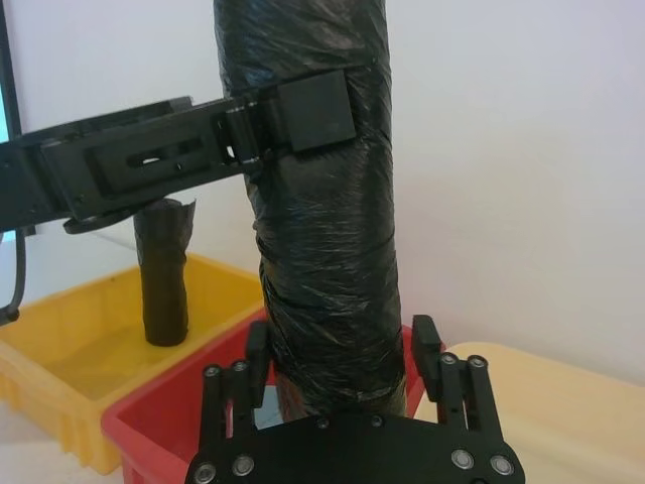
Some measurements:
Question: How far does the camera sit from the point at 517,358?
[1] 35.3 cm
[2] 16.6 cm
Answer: 1

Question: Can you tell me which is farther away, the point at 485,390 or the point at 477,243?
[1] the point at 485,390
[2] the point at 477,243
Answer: 2

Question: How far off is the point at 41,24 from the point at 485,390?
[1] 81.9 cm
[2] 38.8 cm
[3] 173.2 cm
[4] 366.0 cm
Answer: 1

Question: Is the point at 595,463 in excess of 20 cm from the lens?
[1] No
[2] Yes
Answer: 2

